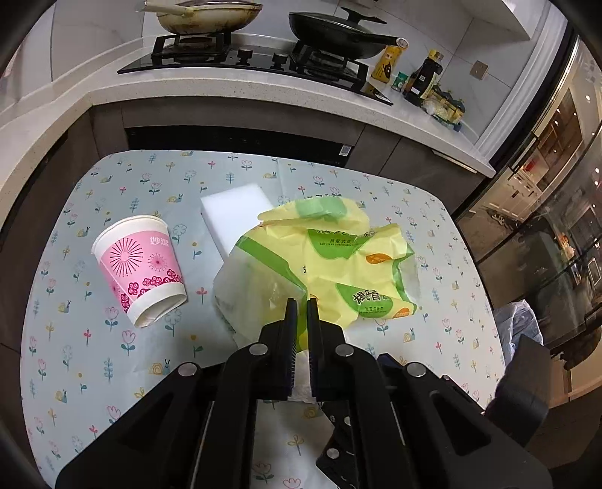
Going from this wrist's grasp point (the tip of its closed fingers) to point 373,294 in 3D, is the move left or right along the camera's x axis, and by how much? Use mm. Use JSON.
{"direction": "right", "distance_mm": 55}

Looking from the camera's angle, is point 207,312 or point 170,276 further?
point 207,312

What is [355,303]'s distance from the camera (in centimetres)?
15.4

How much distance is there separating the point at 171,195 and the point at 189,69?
14.23 inches

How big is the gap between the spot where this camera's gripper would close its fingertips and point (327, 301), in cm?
2.3

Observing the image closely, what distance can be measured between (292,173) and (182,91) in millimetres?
307

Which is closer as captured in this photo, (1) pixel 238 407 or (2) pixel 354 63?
(1) pixel 238 407

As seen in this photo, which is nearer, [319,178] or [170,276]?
[170,276]

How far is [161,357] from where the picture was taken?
15.6 cm

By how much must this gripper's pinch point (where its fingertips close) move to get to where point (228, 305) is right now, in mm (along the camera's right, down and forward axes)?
(-48, 5, 14)

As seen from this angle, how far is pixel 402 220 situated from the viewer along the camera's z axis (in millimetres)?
342

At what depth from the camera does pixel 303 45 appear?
0.571 m

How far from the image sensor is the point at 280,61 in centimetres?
45.0

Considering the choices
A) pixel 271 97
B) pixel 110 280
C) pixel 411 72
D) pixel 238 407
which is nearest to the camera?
pixel 238 407

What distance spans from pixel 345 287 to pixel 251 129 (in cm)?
45.9

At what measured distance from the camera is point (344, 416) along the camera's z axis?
0.117 m

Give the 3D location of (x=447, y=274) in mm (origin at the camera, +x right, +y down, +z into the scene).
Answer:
(224, 47, 304)

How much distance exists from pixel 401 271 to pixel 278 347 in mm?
160

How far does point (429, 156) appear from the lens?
23.78 inches

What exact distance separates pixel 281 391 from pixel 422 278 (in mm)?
277

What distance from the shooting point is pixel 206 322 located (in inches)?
7.36

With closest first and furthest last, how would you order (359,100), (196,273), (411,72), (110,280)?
1. (110,280)
2. (196,273)
3. (359,100)
4. (411,72)

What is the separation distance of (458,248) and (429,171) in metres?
0.417

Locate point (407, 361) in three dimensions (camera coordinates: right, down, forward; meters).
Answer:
(0.115, 0.127, 0.211)

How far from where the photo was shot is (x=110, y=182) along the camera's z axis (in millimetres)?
240

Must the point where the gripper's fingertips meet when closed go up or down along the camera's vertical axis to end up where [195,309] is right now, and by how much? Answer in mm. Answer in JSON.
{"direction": "down", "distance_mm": 25}

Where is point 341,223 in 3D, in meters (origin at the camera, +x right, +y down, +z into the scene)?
(0.028, -0.015, 0.163)
